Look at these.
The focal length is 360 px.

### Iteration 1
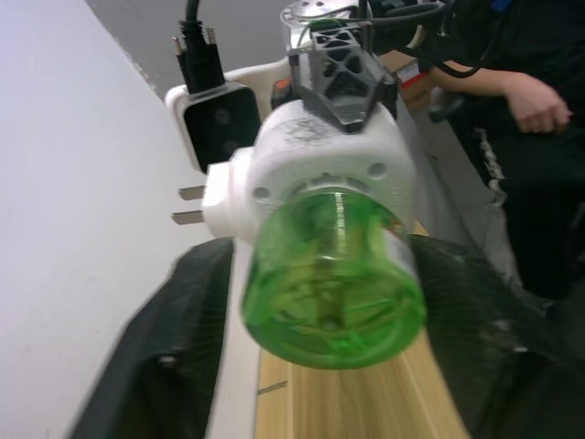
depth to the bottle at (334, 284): 8cm
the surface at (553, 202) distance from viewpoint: 86cm

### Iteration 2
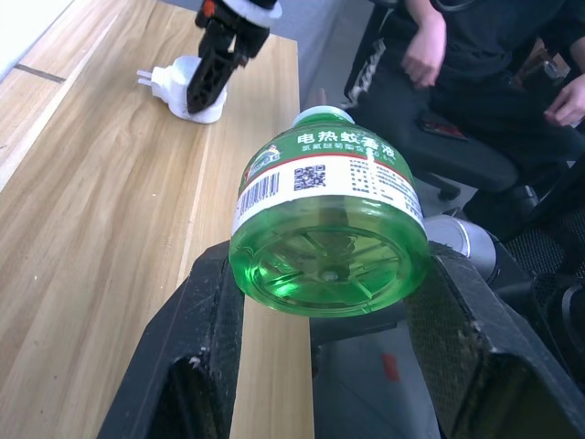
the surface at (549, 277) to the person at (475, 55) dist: 81cm
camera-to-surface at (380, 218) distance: 7cm

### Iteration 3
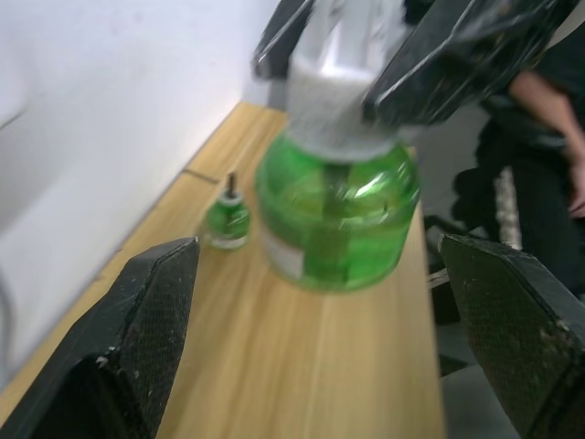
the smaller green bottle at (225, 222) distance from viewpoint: 34cm
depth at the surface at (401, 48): 8cm

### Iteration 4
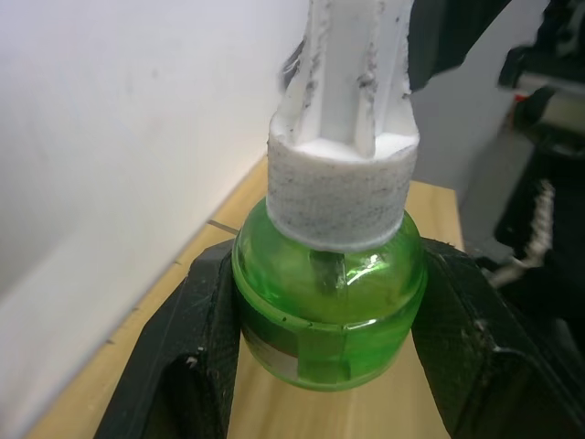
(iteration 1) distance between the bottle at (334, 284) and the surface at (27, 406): 25cm
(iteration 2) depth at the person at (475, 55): 90cm
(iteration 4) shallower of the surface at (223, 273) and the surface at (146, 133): The surface at (223, 273)
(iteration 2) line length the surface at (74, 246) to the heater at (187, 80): 18cm
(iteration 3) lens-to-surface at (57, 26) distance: 19cm
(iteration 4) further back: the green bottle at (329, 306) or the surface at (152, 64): The surface at (152, 64)
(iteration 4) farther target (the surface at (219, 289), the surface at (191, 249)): The surface at (191, 249)
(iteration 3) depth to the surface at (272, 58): 9cm
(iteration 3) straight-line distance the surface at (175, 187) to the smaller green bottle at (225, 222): 10cm
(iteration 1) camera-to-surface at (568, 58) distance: 83cm
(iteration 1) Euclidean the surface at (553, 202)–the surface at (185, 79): 96cm
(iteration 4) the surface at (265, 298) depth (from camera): 7cm
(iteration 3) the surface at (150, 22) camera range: 27cm
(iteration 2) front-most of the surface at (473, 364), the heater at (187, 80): The surface at (473, 364)
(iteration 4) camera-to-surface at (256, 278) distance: 7cm
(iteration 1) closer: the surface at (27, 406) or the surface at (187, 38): The surface at (187, 38)
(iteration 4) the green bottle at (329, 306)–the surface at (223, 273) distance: 2cm
